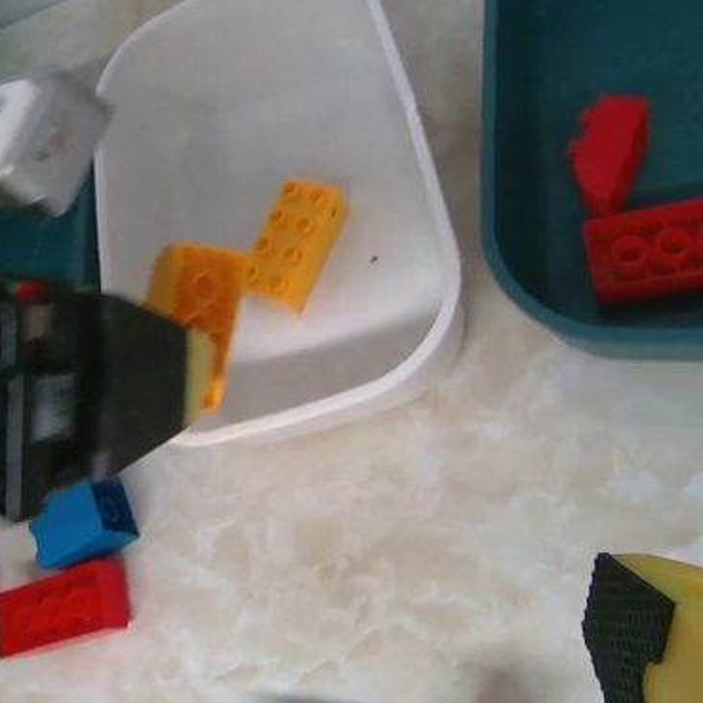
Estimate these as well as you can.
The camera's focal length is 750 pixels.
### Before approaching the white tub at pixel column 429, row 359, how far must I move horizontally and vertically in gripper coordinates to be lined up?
In the gripper frame, pointing the fingers straight at the white tub at pixel column 429, row 359 calls for a shift of 5.8 cm to the right and 6.8 cm down.

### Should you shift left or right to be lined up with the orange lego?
left

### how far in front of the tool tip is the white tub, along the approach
It's 17.9 cm.

